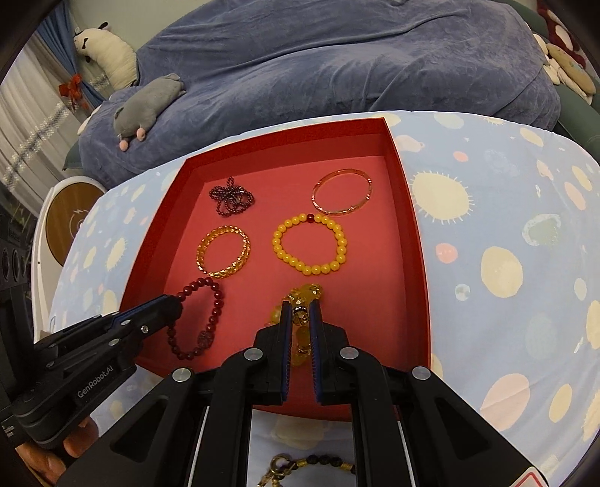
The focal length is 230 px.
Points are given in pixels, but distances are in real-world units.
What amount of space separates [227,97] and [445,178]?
762 mm

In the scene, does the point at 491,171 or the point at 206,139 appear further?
the point at 206,139

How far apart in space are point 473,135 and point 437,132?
5.6 centimetres

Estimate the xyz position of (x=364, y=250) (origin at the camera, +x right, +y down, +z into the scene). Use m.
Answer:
(0.051, -0.001, 0.182)

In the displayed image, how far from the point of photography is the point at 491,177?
7.07 inches

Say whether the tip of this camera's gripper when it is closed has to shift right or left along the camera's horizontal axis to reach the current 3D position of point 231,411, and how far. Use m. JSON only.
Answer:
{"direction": "left", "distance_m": 0.019}

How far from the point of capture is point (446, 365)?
12.2 cm

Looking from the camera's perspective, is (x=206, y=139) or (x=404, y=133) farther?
(x=206, y=139)

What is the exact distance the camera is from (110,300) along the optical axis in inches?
9.61

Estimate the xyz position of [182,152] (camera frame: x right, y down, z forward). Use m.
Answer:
(-0.462, -0.386, 0.759)

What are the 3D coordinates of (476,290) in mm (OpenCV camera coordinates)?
(133, 29, 139)

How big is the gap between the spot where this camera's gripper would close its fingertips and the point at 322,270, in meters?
0.06

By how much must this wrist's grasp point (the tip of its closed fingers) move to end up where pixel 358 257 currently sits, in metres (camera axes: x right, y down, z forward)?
(0.044, -0.032, 0.051)

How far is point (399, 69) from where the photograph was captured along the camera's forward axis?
0.49 metres

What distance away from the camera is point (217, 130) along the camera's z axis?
695 mm

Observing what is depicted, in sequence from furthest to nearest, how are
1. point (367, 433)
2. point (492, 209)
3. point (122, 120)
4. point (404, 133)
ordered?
1. point (122, 120)
2. point (404, 133)
3. point (492, 209)
4. point (367, 433)

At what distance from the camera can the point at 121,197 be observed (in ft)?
1.29

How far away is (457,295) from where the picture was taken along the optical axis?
0.14m

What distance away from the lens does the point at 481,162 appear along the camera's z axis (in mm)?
192

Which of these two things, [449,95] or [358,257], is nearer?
[358,257]

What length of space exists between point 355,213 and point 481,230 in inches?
4.69

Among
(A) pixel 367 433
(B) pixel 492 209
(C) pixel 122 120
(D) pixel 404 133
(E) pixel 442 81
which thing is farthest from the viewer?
(C) pixel 122 120

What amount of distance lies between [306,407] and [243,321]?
0.282ft

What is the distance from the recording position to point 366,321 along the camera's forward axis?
6.08 inches

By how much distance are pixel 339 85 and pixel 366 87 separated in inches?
3.20

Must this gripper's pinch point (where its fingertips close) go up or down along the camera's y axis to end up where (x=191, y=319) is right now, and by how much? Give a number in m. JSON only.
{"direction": "down", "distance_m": 0.026}

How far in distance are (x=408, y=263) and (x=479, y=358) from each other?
91mm
